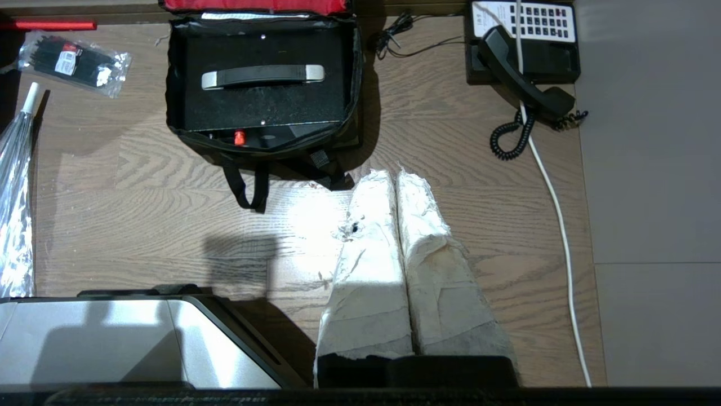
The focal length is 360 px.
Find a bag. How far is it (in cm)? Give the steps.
Position in the image: (266, 64)
Edges: (167, 106), (360, 106)
Span in the image = 360 - 167 = 193 px
Real span ≈ 30.8 cm
Depth = focal length · real span / span in the image = 360 · 30.8 / 193 = 57.5 cm
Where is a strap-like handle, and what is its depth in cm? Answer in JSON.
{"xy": [234, 178], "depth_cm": 60.7}
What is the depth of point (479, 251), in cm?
68.1
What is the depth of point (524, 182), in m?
0.698
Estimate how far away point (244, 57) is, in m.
0.595
